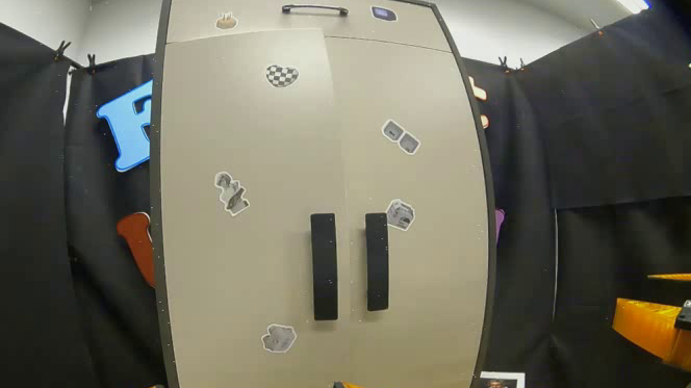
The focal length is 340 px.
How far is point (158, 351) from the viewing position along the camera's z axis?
82.6 centimetres

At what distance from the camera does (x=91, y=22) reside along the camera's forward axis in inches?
49.79

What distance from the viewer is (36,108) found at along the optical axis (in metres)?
0.641

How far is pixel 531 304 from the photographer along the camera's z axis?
1.013 m

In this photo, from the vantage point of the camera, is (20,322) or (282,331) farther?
(20,322)

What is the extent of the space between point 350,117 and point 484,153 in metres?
0.220

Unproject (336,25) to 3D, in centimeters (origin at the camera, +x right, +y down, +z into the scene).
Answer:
(0.8, -31.9, 49.4)

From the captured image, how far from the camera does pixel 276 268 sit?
392 millimetres

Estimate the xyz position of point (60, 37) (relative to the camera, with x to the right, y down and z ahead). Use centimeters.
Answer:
(-131.4, -102.5, 106.3)

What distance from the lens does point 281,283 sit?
15.35 inches

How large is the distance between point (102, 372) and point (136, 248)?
20.94 inches

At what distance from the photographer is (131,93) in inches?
35.51

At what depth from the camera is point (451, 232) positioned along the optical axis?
462mm

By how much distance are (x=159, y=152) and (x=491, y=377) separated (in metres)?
0.963

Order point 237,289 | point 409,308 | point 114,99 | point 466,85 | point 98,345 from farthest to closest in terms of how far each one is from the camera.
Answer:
point 114,99
point 98,345
point 466,85
point 409,308
point 237,289

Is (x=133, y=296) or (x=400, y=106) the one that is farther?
(x=133, y=296)

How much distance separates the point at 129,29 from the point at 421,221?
1.804 metres

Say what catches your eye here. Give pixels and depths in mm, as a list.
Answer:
- cabinet (312, 229): 404 mm
